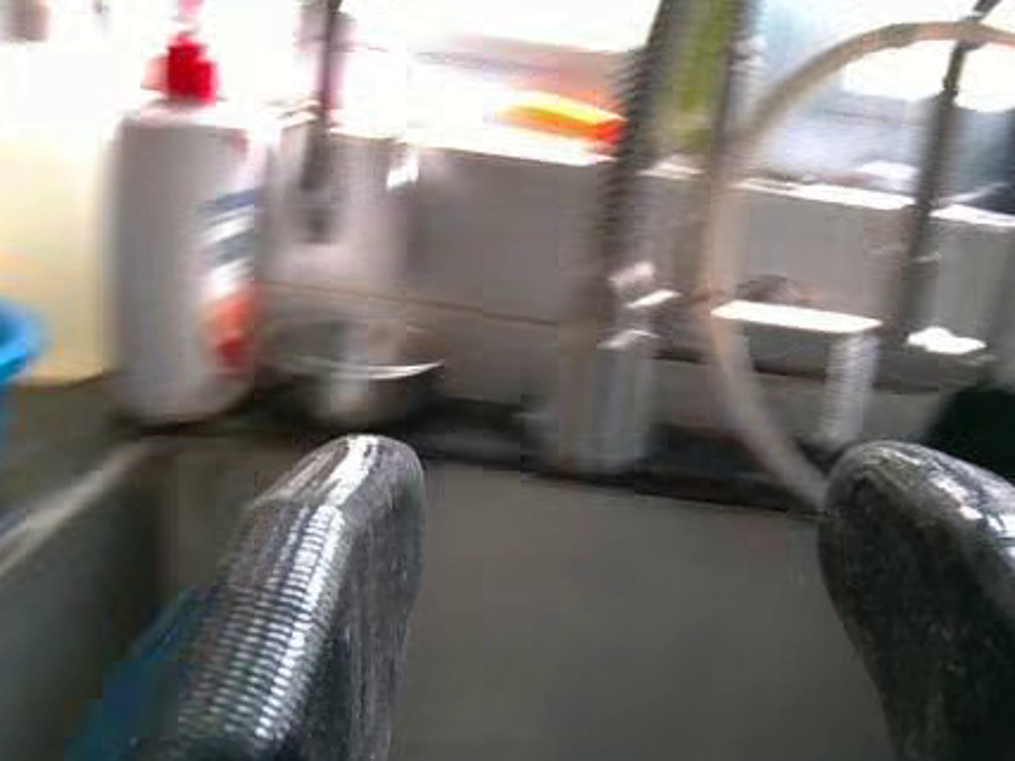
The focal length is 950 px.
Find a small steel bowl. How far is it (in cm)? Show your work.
Location: (345, 372)
Edges: (267, 373), (440, 373)
Size in pixels = 440 - 267 = 173 px
True size: about 8.3 cm
Distance from the camera = focal length * true size / size in pixels = 950 * 8.3 / 173 = 45.6 cm
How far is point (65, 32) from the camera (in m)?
0.424
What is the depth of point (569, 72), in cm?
50.7
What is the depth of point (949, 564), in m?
0.074
